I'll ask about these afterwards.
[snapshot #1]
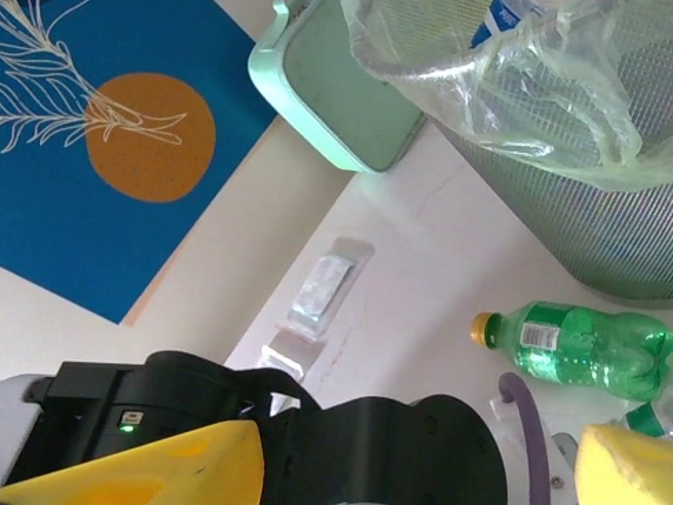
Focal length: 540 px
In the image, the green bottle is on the right.
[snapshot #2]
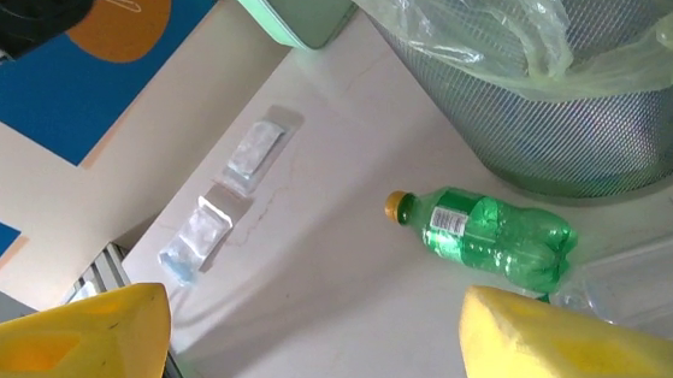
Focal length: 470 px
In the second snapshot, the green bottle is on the right.
